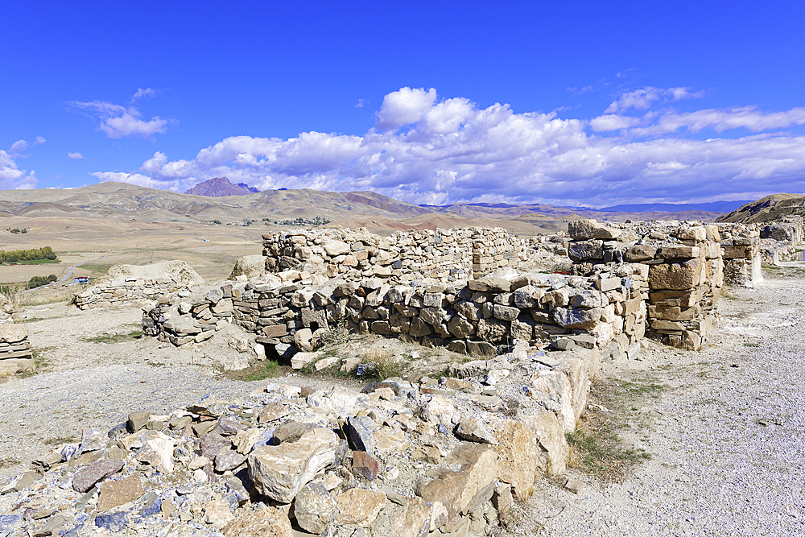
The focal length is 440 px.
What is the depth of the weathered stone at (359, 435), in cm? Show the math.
Edges: (369, 417), (369, 453)
True span ≈ 25.3 cm
Span in pixels = 453 - 417 = 36 px
Distance from the camera = focal length × true span / span in pixels = 440 × 25.3 / 36 = 309.2 cm
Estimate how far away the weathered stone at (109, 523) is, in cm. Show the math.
Edges: (95, 523), (128, 519)
True span ≈ 17.4 cm
Span in pixels = √((128 - 95)² + (523 - 519)²) = 33 px
Distance from the camera = focal length × true span / span in pixels = 440 × 17.4 / 33 = 232.0 cm
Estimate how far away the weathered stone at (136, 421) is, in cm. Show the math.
Edges: (126, 421), (148, 421)
True span ≈ 16.3 cm
Span in pixels = 148 - 126 = 22 px
Distance from the camera = focal length × true span / span in pixels = 440 × 16.3 / 22 = 326.0 cm
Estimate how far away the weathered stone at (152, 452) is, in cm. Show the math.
Edges: (160, 432), (160, 472)
True span ≈ 26.6 cm
Span in pixels = 472 - 432 = 40 px
Distance from the camera = focal length × true span / span in pixels = 440 × 26.6 / 40 = 292.6 cm
